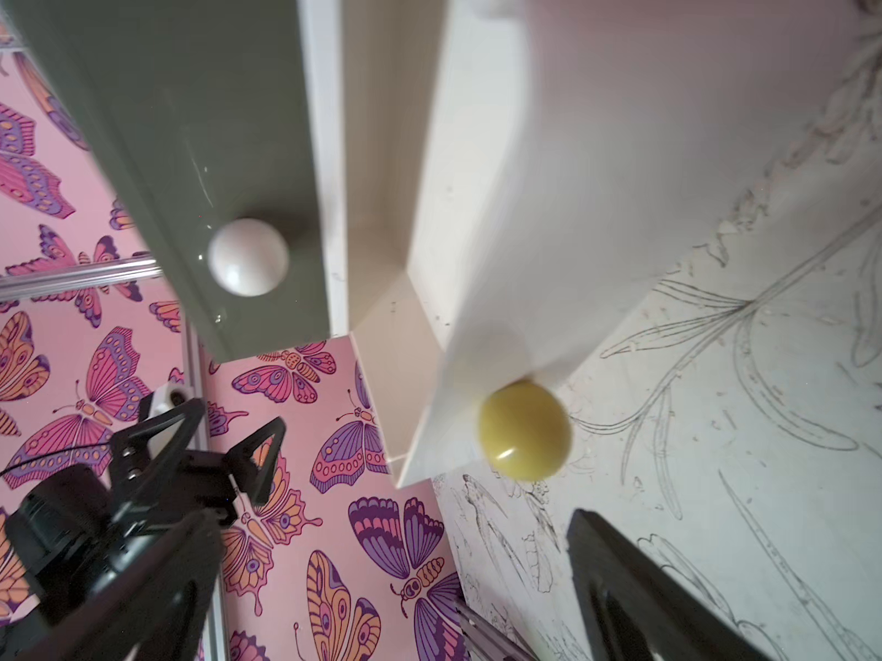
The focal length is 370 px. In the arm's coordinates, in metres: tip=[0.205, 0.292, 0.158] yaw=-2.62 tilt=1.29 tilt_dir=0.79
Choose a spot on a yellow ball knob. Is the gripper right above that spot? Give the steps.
Yellow ball knob: at (524, 428)
Where the gripper would land: (817, 396)
Error right in the image: about -0.012 m
Error up in the image: about 0.010 m (measured in the arm's xy plane; from this camera angle, the point appears below the landing spot)
Image right, in the arm's axes = (cos(yaw), sin(yaw)) = (cos(-2.62), sin(-2.62)) = (-0.867, -0.498)
Image up, in the arm's axes = (-sin(yaw), cos(yaw)) = (0.498, -0.867)
Move = error right * image right + error up * image up = -0.012 * (-0.867, -0.498) + 0.010 * (0.498, -0.867) = (0.015, -0.003) m
Target = tip + move = (0.205, 0.292) + (0.015, -0.003) = (0.220, 0.289) m
Length of the move = sqrt(0.015^2 + (-0.003)^2) = 0.015 m
Lined up (within 0.02 m)? 0.015 < 0.02, so yes
